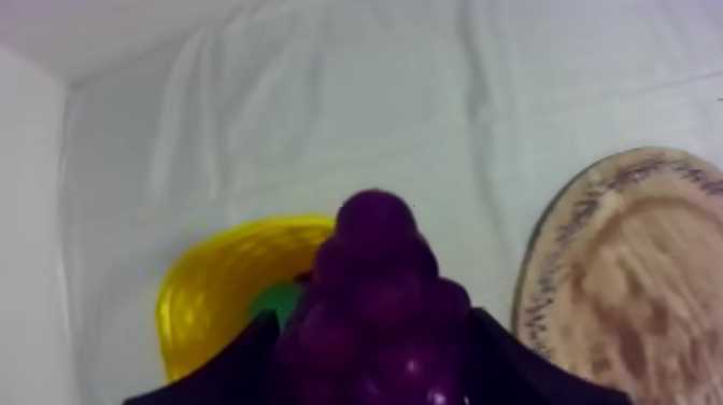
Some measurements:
1. Please tell me the depth of the spot at (186, 288) as seen from the camera. Answer in mm. Tell me briefly.
Depth: 308 millimeters.
2. Judge whether the spot at (509, 73) lies more than 600 millimeters away from the camera. Yes or no?
no
3. what depth is the spot at (435, 40) at
Answer in mm. Tell me briefly.
Approximately 420 millimeters.
4. camera to the spot at (331, 195) distance pls
Answer in mm. Answer in a sentence.
I'd estimate 400 millimeters.
5. camera to the spot at (712, 304) distance pls
Answer in mm. Tell me briefly.
Close to 292 millimeters.
6. Which is closest to the camera between the spot at (476, 88) and the spot at (599, 196)? Answer in a sentence.
The spot at (599, 196) is nearer the lens.
